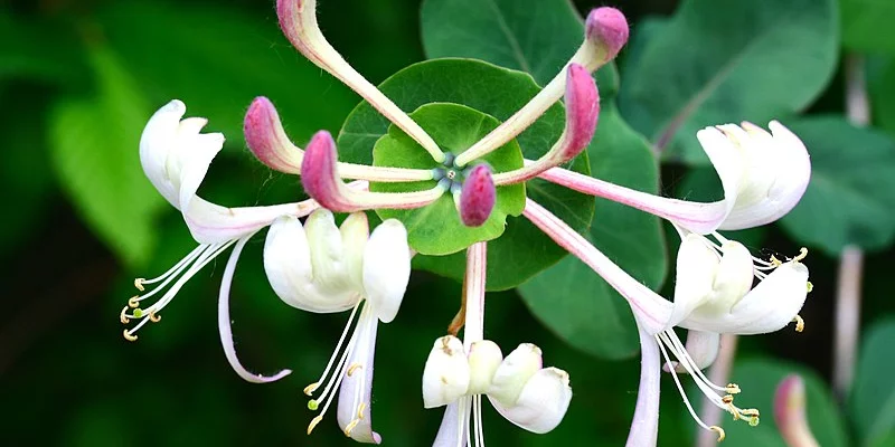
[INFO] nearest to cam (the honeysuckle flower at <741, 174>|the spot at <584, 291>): The honeysuckle flower at <741, 174>.
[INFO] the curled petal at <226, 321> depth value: 23.4 cm.
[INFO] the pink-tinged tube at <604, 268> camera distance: 22.8 cm.
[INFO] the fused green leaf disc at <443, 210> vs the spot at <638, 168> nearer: The fused green leaf disc at <443, 210>.
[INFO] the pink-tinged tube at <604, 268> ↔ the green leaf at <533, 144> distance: 2.2 cm.
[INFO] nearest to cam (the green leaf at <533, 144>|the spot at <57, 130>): The green leaf at <533, 144>.
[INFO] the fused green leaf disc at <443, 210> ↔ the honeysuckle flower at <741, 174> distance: 3.9 cm.
